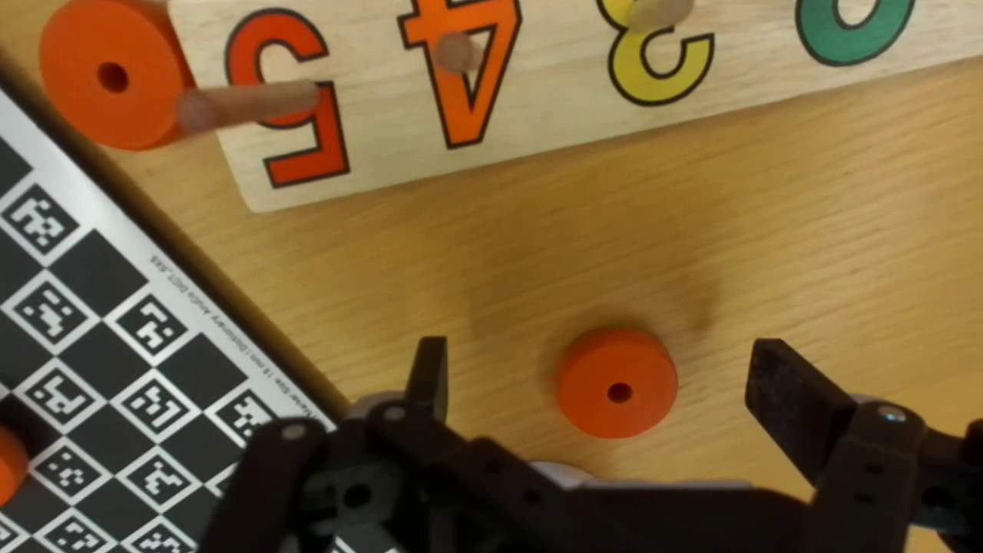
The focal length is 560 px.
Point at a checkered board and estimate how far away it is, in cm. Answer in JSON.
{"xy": [141, 385], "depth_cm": 17.3}
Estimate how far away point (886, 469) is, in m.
0.09
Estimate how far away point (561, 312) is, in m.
0.17
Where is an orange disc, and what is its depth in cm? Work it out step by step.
Position in the image: (616, 379)
Edges: (557, 384), (677, 384)
Size in pixels = 677 - 557 = 120 px
True size ≈ 3.7 cm
Depth = focal length × true size / size in pixels = 560 × 3.7 / 120 = 17.3 cm
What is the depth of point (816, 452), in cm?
12.9
